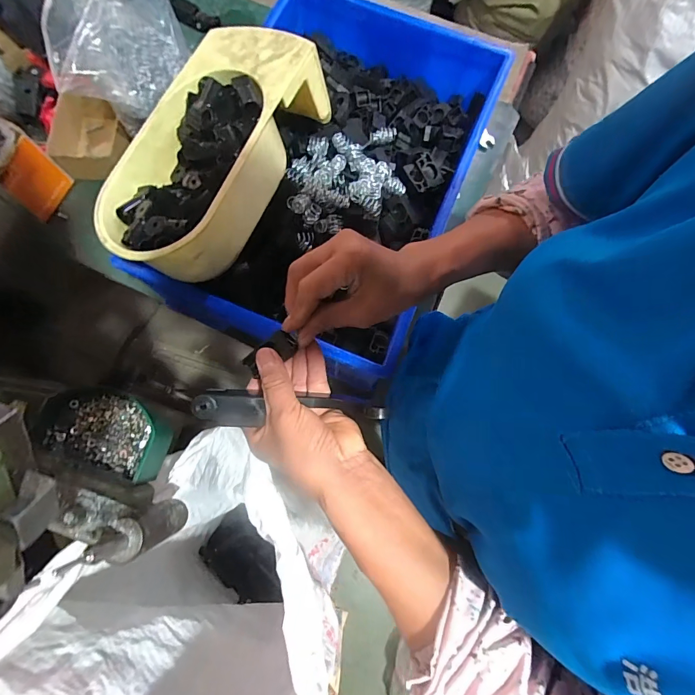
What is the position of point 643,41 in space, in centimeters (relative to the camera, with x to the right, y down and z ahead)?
(70.4, -72.9, 90.3)

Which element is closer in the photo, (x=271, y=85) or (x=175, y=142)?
(x=271, y=85)

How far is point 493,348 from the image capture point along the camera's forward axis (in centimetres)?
24.2

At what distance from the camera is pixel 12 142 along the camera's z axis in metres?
0.47

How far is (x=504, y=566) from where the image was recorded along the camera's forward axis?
8.49 inches

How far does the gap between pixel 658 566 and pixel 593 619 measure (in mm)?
43

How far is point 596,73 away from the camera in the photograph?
102.3 centimetres

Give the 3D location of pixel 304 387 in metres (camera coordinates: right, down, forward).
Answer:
(-0.038, 0.035, 0.332)

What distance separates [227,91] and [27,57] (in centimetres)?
43.1

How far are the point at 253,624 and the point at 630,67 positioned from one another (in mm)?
1491

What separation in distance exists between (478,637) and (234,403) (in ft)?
0.73

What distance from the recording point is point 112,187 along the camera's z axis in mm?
381

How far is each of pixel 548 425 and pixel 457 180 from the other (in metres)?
0.38

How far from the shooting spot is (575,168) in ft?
0.91

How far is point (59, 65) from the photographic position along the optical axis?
0.41m

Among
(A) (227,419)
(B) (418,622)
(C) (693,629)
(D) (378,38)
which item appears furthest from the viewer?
(D) (378,38)

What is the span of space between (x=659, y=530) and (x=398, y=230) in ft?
1.26

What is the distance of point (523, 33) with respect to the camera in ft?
4.60

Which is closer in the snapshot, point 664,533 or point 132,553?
point 664,533

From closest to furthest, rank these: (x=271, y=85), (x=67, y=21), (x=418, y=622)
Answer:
1. (x=418, y=622)
2. (x=271, y=85)
3. (x=67, y=21)

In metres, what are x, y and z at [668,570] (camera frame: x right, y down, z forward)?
(0.123, 0.086, 0.146)

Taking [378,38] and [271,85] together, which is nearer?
[271,85]

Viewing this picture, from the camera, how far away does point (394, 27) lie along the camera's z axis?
550mm
